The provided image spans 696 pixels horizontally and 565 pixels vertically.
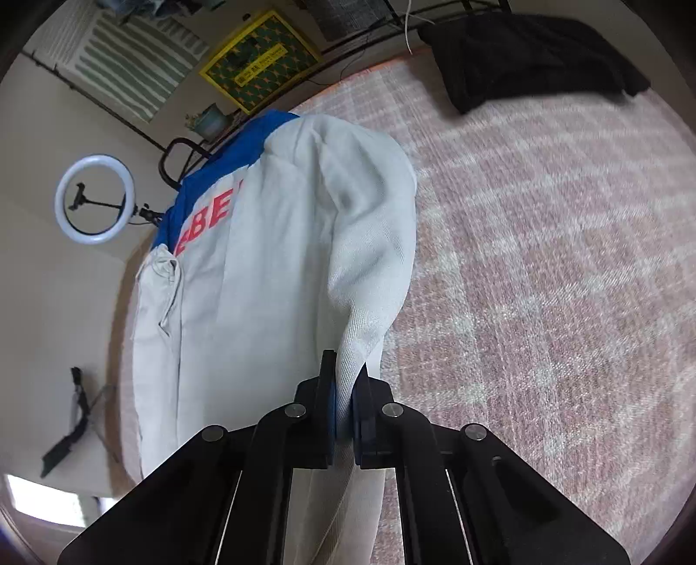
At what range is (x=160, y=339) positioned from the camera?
309 mm

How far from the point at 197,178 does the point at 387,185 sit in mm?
464

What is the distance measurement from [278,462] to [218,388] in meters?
0.186

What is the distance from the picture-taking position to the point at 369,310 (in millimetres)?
120

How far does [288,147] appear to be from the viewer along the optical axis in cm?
24.8

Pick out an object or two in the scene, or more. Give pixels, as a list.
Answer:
- black garment (530, 57)
- yellow-framed green box (260, 60)
- white ring light (94, 199)

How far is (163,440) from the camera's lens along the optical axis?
240 mm

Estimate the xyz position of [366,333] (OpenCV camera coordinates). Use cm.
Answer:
(1.0, 2.0, 11.4)

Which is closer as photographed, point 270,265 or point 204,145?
point 270,265

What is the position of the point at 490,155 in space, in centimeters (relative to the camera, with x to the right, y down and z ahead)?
(10.7, -9.6, 15.4)

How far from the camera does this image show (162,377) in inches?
10.91

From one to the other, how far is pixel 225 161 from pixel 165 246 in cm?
17.6

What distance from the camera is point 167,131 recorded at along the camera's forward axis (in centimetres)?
86.9

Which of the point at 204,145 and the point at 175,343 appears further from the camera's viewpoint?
the point at 204,145

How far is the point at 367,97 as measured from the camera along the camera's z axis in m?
0.271

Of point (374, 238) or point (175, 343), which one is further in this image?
point (175, 343)

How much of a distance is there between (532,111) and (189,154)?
1.438 m

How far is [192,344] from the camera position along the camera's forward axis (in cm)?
25.5
